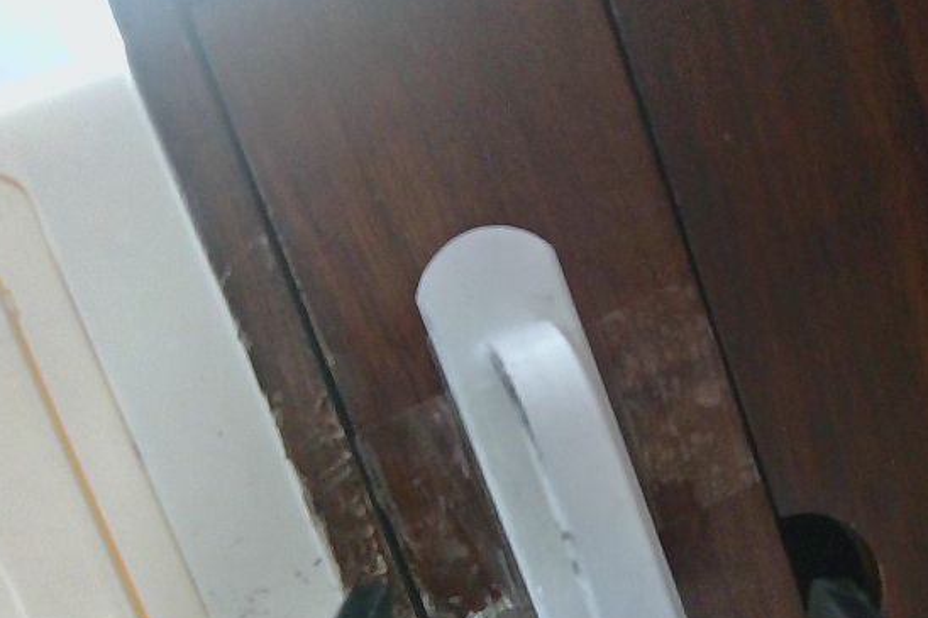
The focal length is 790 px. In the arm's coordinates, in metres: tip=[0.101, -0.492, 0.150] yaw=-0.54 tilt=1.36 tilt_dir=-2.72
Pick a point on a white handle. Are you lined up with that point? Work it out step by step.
White handle: pixel (571, 552)
Going straight down, the gripper lands at: (599, 587)
Gap right in the image ~ -0.003 m
Gap up in the image ~ 0.025 m
Image right, in the arm's axes = (cos(yaw), sin(yaw)) = (cos(-0.54), sin(-0.54)) = (0.858, -0.514)
Image up, in the arm's axes = (-sin(yaw), cos(yaw)) = (0.514, 0.858)
Move = gap right * image right + gap up * image up = -0.003 * (0.858, -0.514) + 0.025 * (0.514, 0.858) = (0.010, 0.023) m
Goal = tip + move = (0.101, -0.492) + (0.010, 0.023) = (0.111, -0.469) m
Length of the move = sqrt(0.010**2 + 0.023**2) = 0.025 m
Lined up (within 0.02 m)? 0.025 >= 0.02, so no
